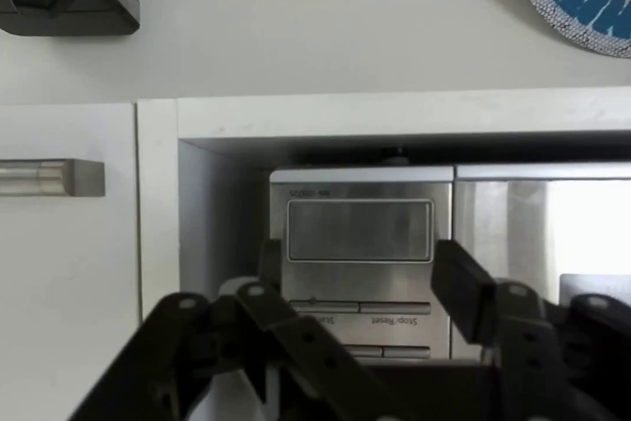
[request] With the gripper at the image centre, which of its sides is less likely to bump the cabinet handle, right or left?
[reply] right
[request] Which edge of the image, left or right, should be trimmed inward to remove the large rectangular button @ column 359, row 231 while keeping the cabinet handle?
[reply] right
